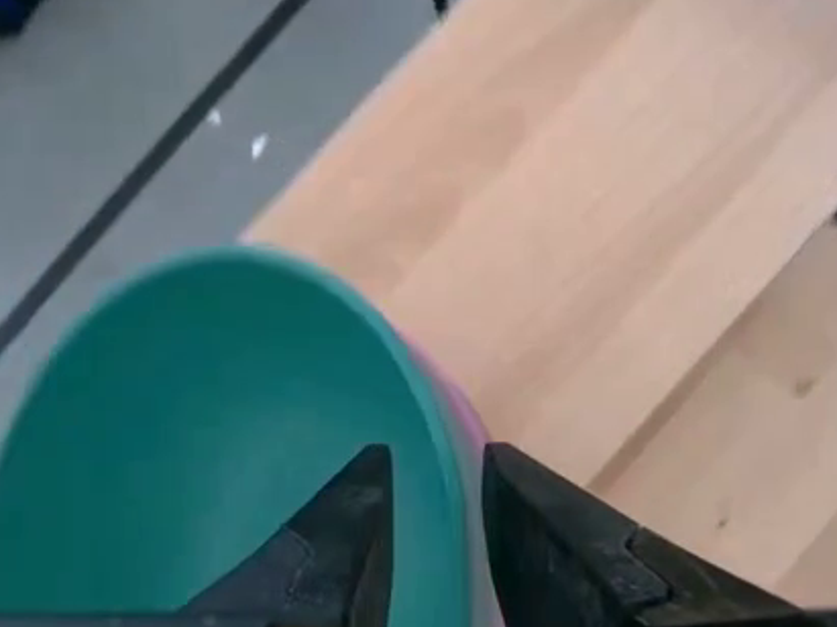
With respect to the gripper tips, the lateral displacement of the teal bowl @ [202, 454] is 6.6 cm to the left.
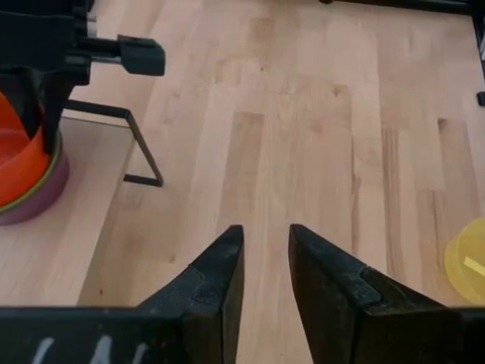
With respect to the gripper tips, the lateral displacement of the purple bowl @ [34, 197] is 18.5 cm to the left.
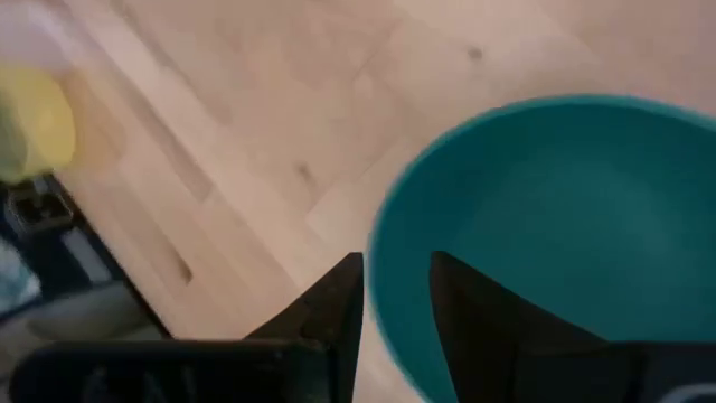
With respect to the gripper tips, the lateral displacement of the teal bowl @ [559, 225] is 8.8 cm to the right.
